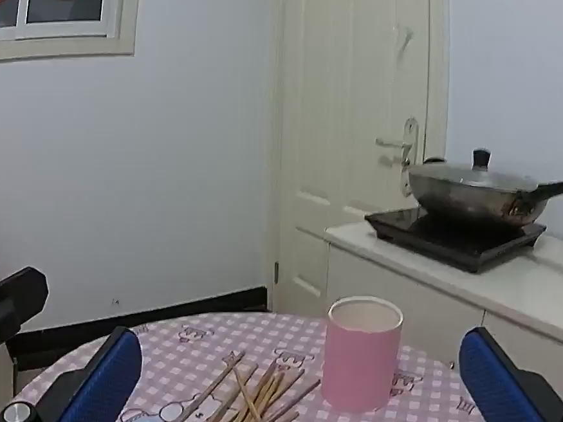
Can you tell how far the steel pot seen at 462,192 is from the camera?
about 68.7 centimeters
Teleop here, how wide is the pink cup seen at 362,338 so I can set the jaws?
about 8.0 centimeters
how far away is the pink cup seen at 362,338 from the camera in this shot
about 37.4 centimeters
